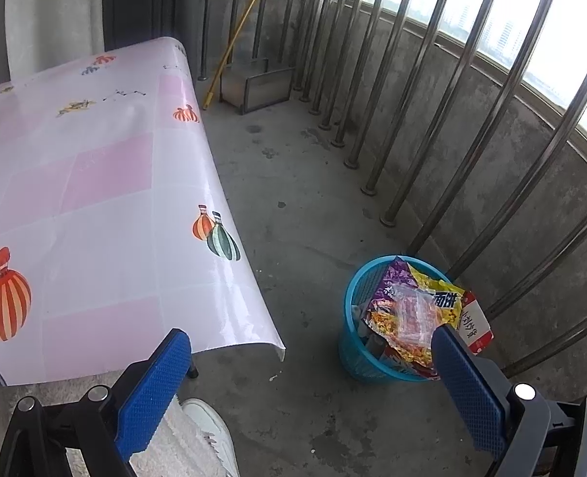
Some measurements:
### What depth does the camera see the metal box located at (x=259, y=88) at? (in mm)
It's roughly 1283 millimeters from the lens.

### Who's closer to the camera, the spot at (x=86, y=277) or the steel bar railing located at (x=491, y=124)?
The spot at (x=86, y=277) is closer to the camera.

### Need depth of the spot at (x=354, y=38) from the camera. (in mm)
It's roughly 992 millimeters from the lens.

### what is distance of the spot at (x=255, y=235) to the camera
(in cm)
Roughly 84.5 centimeters from the viewpoint.

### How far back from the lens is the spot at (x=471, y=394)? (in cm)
The spot at (x=471, y=394) sits about 6.7 centimeters away.

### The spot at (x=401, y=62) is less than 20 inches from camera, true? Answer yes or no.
no

